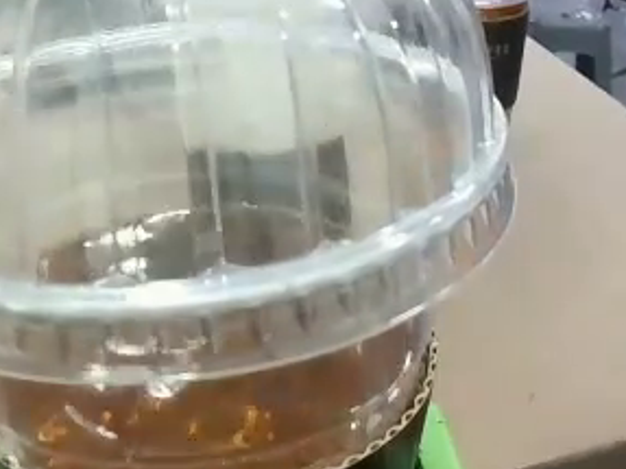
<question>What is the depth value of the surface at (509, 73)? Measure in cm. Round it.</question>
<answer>around 45 cm</answer>
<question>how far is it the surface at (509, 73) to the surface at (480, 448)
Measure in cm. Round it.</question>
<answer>around 24 cm</answer>
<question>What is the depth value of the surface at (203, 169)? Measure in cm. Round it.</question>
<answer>around 8 cm</answer>
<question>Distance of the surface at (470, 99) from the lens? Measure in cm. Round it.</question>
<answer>around 9 cm</answer>
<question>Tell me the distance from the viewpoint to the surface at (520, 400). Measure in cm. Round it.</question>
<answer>around 32 cm</answer>
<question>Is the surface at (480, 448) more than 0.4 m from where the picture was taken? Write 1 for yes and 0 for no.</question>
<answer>0</answer>
